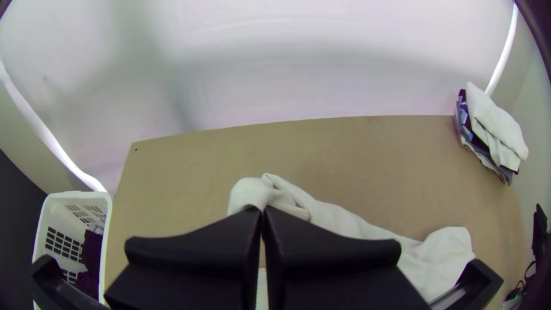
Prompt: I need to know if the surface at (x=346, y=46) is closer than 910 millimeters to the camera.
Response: yep

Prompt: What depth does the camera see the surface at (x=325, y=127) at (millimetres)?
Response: 410 millimeters

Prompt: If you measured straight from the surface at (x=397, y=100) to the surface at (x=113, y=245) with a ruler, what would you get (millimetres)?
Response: 827 millimeters

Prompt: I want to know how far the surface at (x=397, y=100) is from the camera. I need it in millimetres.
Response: 501 millimeters

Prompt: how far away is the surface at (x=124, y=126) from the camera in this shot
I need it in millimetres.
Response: 434 millimeters

